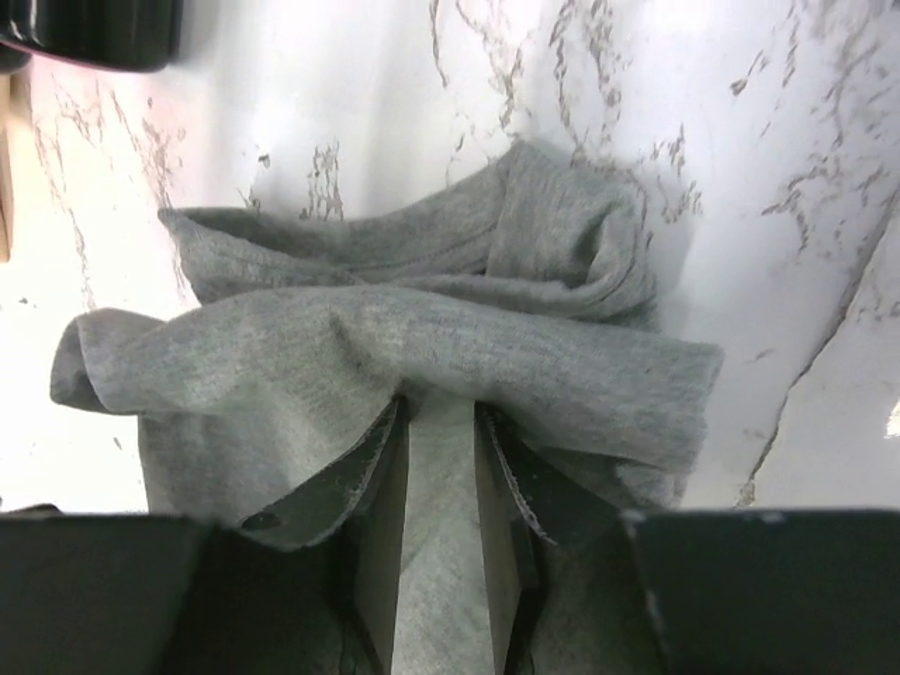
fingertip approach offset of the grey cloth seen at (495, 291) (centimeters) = 2.1
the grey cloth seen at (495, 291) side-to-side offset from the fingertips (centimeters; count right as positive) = 1.5
